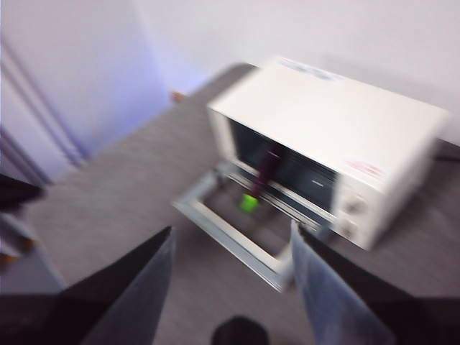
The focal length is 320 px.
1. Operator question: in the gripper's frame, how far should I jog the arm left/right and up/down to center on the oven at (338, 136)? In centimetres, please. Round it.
right by 16; down by 6
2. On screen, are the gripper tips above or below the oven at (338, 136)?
below
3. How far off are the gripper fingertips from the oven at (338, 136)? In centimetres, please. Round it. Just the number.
42
